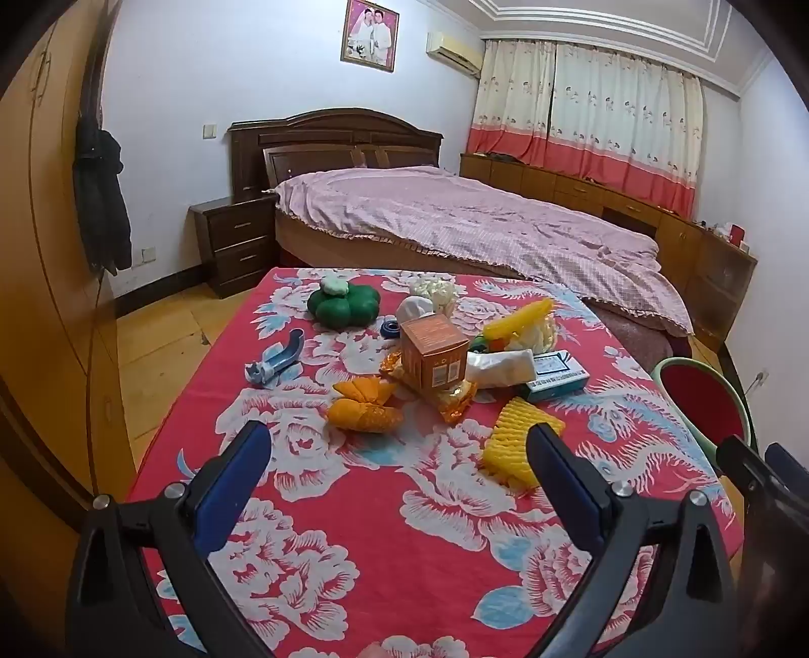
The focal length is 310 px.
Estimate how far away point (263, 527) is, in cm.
16.9
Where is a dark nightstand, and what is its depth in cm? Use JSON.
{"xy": [234, 234], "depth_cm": 143.1}
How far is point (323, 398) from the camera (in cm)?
27.9
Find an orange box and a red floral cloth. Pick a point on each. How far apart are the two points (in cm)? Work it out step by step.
Orange box: pixel (434, 345), depth ≈ 24.6 cm
Red floral cloth: pixel (360, 540), depth ≈ 17.2 cm
Offset across the image ≈ 13.7 cm
Depth offset = 24.6 - 17.2 = 7.4 cm
Distance = √(offset across the image² + depth offset²) = √(13.7² + 7.4²) = 15.6 cm
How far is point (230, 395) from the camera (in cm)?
26.9
